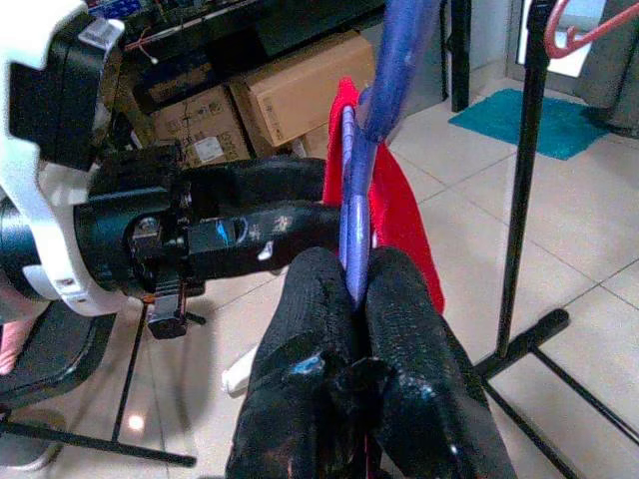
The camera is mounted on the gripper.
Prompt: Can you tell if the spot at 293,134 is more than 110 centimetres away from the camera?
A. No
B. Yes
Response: B

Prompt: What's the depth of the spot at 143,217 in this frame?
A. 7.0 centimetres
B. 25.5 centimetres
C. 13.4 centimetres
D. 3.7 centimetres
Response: C

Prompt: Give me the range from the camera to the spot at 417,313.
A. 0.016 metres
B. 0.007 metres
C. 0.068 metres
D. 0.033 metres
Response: C

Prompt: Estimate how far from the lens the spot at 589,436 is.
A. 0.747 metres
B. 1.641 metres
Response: A

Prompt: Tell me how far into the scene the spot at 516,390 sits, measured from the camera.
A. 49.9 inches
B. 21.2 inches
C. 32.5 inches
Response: C

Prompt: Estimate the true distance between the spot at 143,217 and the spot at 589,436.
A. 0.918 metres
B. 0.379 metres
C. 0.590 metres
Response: A

